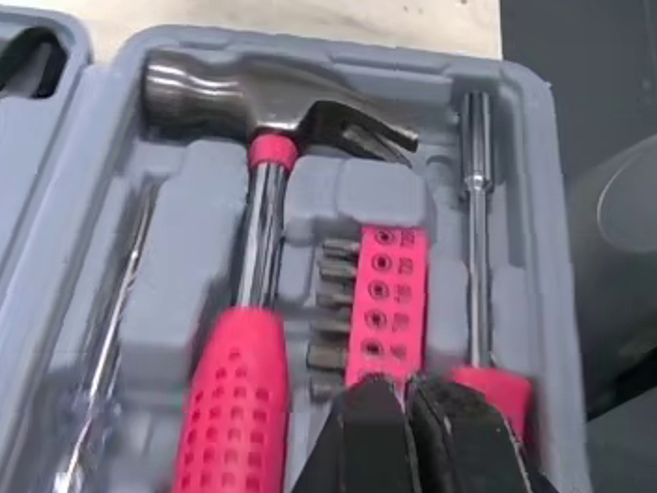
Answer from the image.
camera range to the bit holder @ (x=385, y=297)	0.167 meters
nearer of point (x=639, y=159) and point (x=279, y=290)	point (x=279, y=290)
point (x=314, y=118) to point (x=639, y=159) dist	0.210 meters
